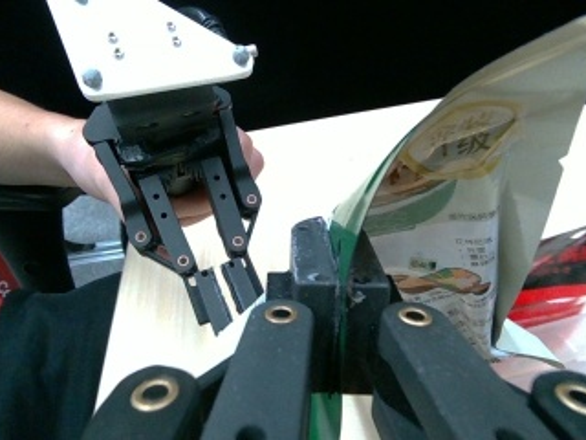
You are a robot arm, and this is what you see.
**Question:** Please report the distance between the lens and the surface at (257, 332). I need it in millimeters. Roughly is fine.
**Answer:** 65 mm

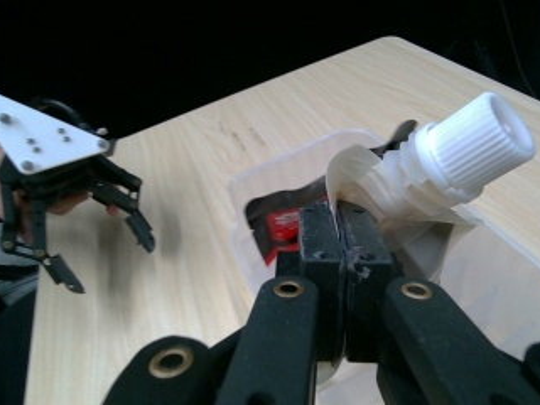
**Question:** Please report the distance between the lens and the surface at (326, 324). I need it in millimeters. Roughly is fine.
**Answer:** 77 mm

